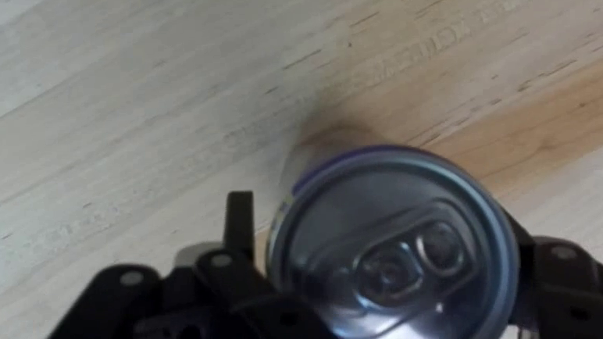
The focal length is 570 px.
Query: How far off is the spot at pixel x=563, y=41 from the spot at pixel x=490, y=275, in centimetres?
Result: 14.4 centimeters
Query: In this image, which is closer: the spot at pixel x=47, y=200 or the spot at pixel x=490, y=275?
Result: The spot at pixel x=490, y=275
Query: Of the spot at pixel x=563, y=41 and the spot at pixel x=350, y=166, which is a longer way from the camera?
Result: The spot at pixel x=563, y=41
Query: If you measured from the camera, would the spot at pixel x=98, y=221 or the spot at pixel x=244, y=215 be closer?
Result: The spot at pixel x=244, y=215
